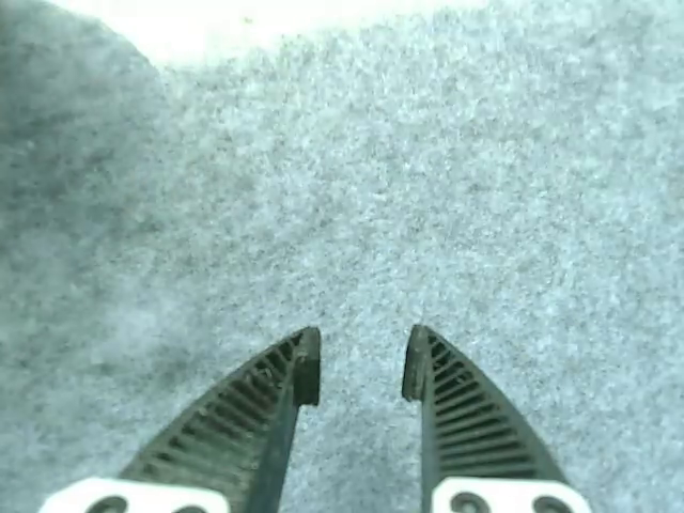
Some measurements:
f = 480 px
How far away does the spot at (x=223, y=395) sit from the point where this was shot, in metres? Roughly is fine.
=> Around 0.10m.
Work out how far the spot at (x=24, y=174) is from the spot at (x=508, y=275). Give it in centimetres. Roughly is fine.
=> Close to 15cm.
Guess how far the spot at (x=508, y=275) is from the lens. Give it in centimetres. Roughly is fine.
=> Somewhere near 15cm.
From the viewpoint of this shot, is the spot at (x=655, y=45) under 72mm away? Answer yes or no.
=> no
